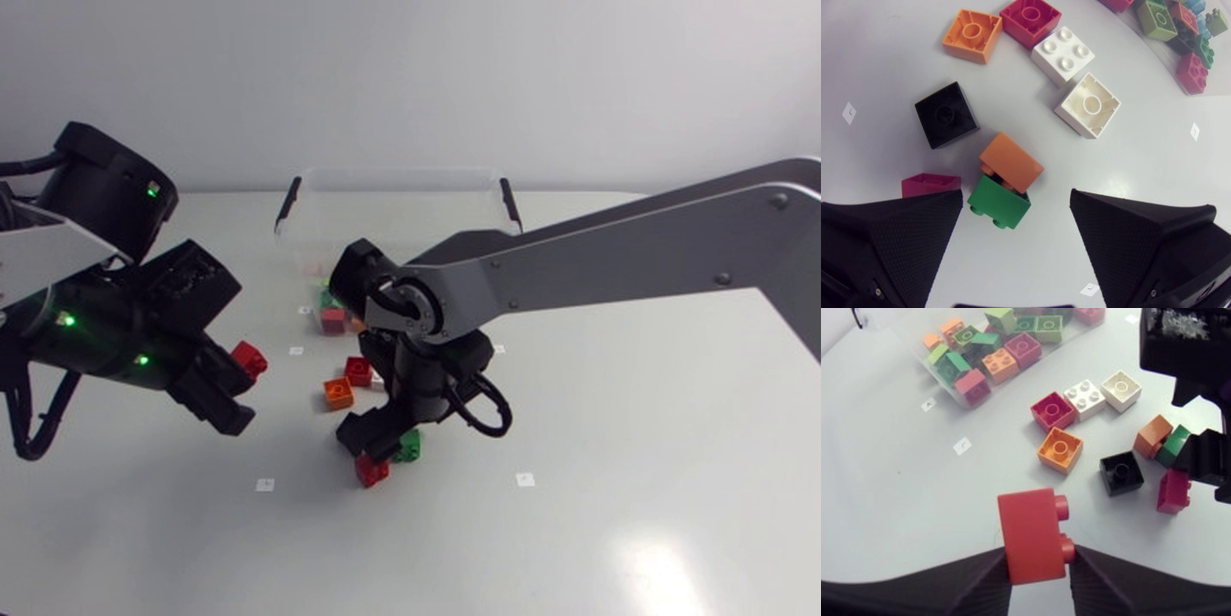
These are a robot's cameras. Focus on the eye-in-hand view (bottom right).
To fit around the red brick at <1033, 534>, the fingers should spread 1.9 cm.
Taking its longest dimension, the red brick at <1033, 534> measures about 3.1 cm.
The camera sees the red brick at <1033, 534> at a depth of 9.1 cm.
